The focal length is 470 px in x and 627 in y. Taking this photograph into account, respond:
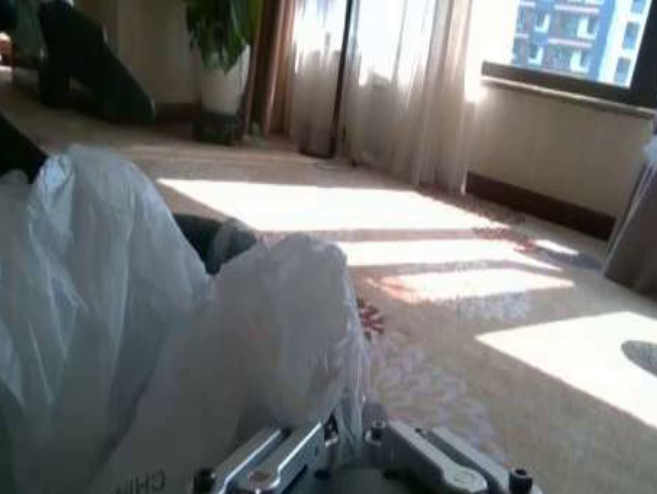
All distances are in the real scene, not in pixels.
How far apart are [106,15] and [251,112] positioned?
0.93 meters

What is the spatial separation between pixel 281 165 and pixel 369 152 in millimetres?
631

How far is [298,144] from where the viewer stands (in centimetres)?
308.9

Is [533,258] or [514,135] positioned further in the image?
[514,135]

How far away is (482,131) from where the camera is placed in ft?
8.54

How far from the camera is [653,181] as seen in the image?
5.723 ft

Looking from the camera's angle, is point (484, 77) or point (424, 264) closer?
point (424, 264)

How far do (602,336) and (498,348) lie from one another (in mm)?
390

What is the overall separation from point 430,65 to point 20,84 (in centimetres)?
270.7

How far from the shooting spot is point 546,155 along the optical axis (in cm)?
242.8

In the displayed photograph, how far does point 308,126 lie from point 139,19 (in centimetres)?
113.5

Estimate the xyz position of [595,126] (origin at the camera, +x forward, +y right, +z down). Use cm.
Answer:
(228.6, 127.8, -43.1)

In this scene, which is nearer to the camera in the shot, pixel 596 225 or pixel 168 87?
pixel 596 225

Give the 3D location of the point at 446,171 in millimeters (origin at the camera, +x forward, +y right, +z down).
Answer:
(2653, 654, -313)

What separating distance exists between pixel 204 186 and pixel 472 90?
1460mm

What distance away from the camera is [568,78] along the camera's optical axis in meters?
2.46

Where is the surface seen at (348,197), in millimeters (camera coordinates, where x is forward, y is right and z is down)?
(2180, 86, -167)

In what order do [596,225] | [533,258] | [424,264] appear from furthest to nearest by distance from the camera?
[596,225]
[533,258]
[424,264]

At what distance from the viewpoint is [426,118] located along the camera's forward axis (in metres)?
2.61

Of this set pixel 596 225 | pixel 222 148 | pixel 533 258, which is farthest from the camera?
pixel 222 148

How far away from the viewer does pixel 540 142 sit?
7.992 feet

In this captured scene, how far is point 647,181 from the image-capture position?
1766 mm

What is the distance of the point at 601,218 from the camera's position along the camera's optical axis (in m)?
2.31
